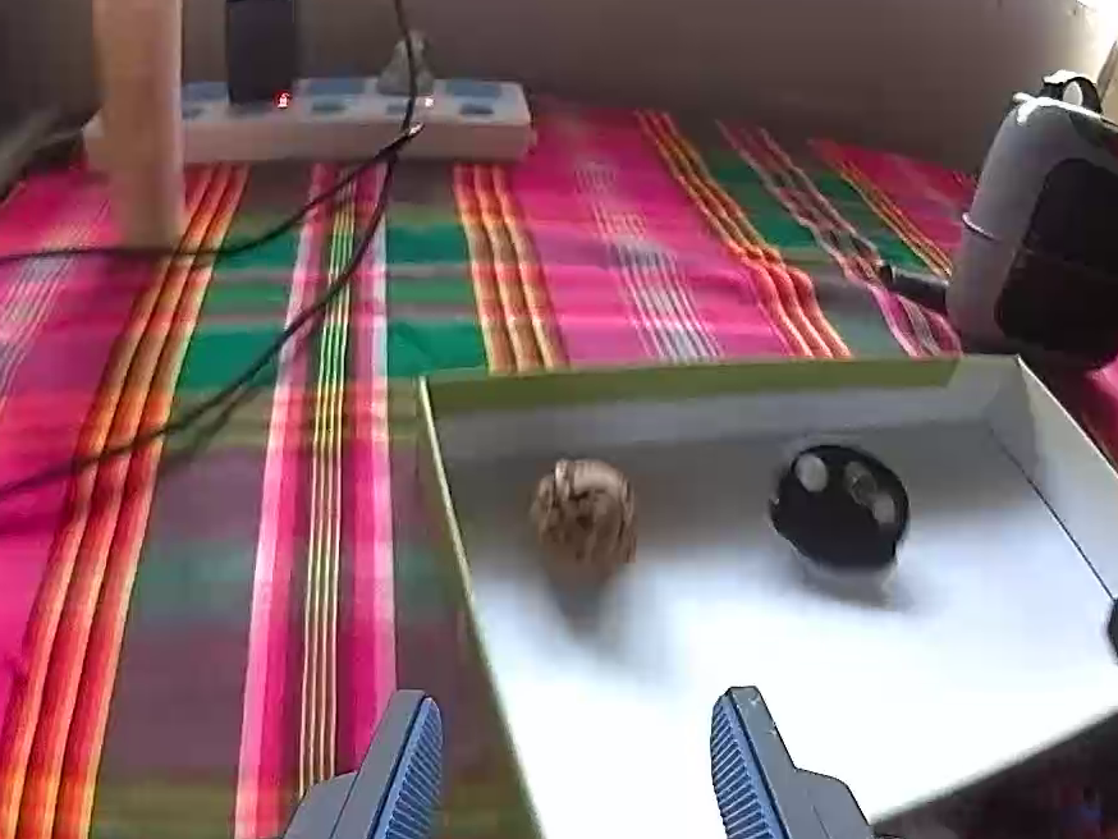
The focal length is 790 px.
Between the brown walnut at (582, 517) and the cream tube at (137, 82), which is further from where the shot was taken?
The cream tube.
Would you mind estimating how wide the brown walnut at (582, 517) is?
About 2.7 centimeters.
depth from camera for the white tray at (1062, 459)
About 27.0 centimeters.
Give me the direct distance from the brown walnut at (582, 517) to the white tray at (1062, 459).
About 20.4 centimeters.
